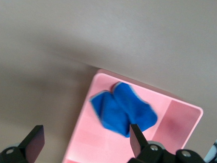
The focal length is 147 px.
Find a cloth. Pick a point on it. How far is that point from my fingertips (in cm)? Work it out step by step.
Where the fingertips would meet: at (87, 126), depth ≈ 16.4 cm
Cloth: at (122, 110), depth ≈ 35.7 cm
Ahead = object depth − fingertip depth = 35.7 − 16.4 = 19.3 cm
Right of the fingertips ≈ 7.3 cm
Down from the fingertips ≈ 3.2 cm
Straight-line distance = √(ahead² + right² + down²) = √(19.3² + 7.3² + 3.2²) = 20.9 cm
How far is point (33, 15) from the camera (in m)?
0.351
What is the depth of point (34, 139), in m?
0.126
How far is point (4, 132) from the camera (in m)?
0.423
